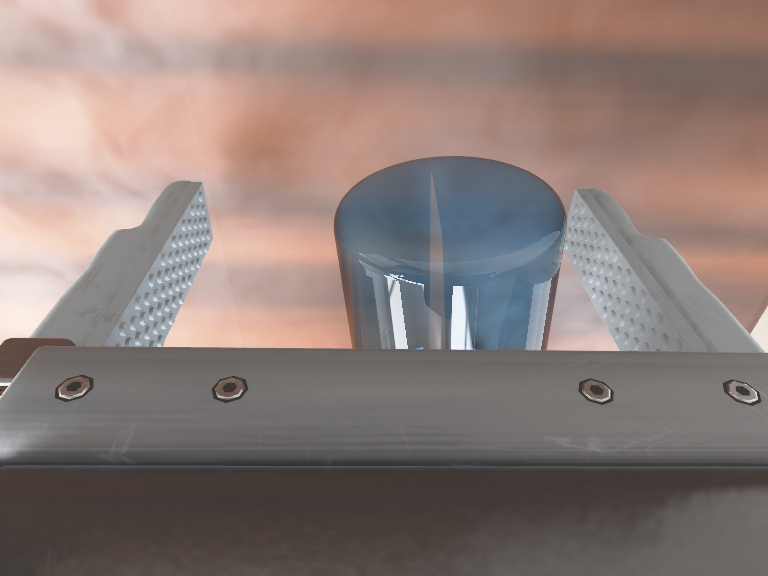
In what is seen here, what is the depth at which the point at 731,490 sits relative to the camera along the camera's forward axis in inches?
2.37

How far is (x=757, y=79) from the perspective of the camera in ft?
0.538

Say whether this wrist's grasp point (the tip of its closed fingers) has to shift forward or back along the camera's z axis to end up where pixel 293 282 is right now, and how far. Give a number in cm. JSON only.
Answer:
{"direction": "forward", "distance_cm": 4.4}

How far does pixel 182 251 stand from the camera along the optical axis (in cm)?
13.8

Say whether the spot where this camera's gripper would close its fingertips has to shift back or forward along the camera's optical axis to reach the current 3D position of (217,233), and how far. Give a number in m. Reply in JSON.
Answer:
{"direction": "forward", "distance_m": 0.029}

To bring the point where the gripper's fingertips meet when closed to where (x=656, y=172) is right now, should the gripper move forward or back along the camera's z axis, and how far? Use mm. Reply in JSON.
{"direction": "forward", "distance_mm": 20}

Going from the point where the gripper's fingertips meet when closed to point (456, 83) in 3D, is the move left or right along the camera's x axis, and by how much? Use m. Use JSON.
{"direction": "right", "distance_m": 0.020}

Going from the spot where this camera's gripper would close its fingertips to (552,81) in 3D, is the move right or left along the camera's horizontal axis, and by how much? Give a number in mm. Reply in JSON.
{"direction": "right", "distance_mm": 50}

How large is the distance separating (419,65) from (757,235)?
146 mm

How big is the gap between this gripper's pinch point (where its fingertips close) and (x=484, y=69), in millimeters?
52

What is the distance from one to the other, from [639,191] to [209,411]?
6.76 inches

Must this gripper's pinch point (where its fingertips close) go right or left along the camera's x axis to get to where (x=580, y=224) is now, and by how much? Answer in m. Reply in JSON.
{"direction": "right", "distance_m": 0.056}

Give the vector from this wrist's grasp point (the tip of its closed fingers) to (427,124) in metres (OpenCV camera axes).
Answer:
(0.012, -0.030, 0.007)

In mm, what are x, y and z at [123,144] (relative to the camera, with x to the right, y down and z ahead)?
(-84, -46, 169)

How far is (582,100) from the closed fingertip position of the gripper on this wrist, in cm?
7.1

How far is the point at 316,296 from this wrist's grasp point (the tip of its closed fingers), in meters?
0.062

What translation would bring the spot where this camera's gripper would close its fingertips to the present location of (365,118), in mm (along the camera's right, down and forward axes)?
(-8, -31, 5)

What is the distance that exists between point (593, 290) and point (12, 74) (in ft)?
0.586

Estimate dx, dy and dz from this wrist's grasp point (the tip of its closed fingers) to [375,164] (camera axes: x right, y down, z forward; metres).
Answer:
(-0.005, -0.019, 0.015)

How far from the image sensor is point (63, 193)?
0.179 meters
